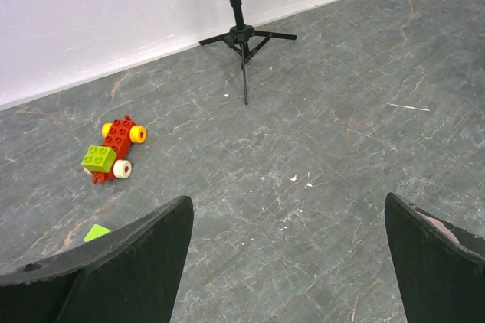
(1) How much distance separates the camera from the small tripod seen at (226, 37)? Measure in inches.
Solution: 22 inches
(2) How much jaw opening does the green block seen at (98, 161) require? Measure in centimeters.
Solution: 4 centimeters
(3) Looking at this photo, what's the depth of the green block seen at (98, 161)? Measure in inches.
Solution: 18 inches
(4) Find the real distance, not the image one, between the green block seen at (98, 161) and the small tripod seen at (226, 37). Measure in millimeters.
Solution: 285 millimeters
